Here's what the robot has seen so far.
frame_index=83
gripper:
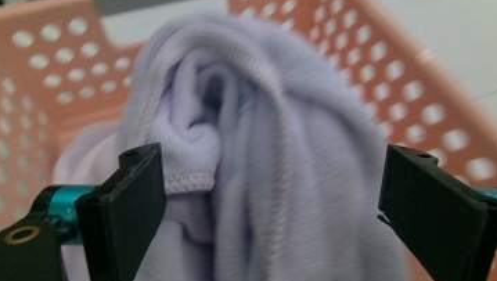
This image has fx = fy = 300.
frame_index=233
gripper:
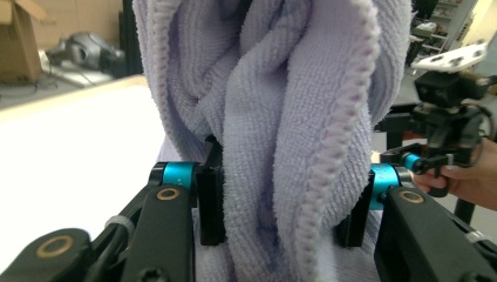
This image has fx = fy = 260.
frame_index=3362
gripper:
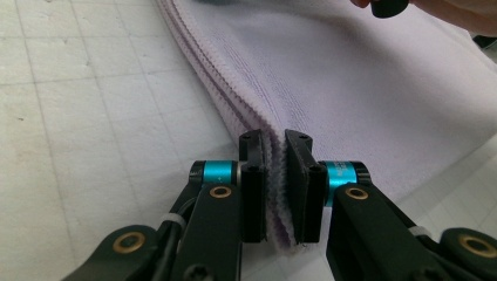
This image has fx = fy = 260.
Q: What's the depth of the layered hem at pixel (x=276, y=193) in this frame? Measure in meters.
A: around 0.089 meters
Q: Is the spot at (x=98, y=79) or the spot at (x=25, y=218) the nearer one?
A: the spot at (x=25, y=218)
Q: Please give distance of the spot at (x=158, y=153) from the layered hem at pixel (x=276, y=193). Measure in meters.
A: around 0.048 meters
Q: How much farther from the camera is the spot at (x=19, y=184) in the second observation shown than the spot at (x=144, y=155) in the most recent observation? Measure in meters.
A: 0.129 meters
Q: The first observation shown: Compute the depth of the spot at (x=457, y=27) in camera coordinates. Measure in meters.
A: around 0.288 meters
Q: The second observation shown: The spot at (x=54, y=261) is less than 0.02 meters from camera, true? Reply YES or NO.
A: NO
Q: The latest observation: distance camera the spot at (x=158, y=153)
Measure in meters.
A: around 0.100 meters
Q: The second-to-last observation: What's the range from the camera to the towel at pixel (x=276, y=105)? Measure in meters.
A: around 0.070 meters
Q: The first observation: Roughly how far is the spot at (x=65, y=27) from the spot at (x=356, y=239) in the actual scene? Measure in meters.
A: around 0.194 meters
